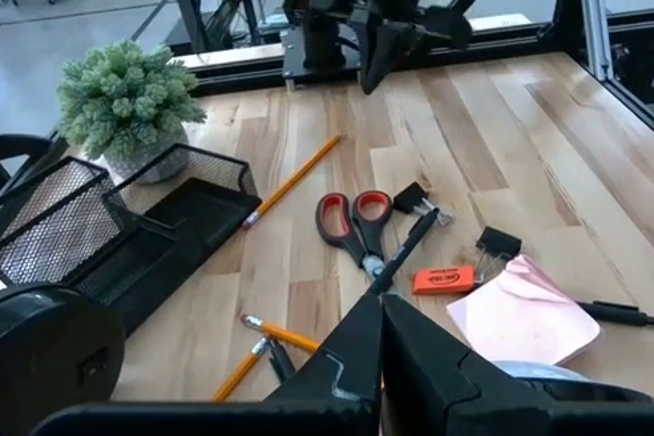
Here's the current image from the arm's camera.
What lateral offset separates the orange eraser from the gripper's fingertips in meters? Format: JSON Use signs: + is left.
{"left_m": -0.07}
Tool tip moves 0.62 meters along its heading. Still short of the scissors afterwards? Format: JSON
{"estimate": false}
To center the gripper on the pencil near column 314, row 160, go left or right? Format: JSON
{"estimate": "left"}
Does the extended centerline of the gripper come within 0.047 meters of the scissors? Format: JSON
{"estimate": false}
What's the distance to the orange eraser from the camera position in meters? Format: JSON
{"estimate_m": 0.34}
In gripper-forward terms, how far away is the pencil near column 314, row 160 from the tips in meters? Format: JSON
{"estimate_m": 0.40}
